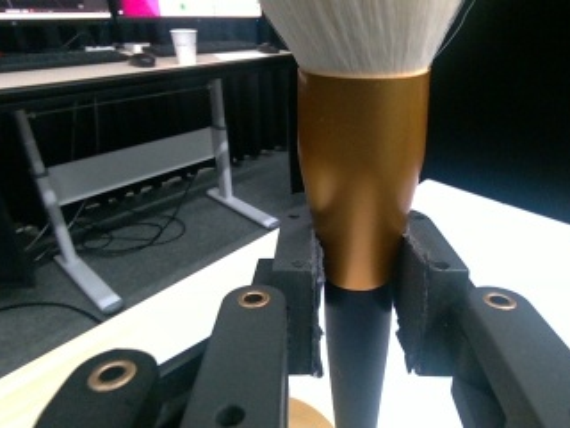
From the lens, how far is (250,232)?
1.815 metres

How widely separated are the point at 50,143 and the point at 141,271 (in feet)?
1.957

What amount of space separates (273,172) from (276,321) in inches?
92.69

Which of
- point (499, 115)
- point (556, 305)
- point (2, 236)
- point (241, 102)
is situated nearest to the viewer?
point (556, 305)

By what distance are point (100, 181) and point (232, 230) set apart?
58.0 centimetres

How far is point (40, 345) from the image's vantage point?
130.5 cm

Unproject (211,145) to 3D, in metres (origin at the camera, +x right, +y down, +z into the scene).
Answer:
(-0.357, -0.337, 1.940)

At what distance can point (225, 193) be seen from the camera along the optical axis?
2.003 meters

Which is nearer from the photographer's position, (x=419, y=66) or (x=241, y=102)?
(x=419, y=66)

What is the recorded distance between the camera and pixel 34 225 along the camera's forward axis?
69.21 inches

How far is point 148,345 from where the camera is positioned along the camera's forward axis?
382 mm

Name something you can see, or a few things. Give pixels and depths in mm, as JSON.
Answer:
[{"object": "cup", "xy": [182, 45], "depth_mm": 1167}]

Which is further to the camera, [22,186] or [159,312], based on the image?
[22,186]

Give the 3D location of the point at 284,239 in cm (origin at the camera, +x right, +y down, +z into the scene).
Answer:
(0.0, 0.6, 8.9)

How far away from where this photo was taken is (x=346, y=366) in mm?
104

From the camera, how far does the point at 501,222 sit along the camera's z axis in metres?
0.512

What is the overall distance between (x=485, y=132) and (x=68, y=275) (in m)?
1.569

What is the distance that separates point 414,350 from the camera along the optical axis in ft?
0.262
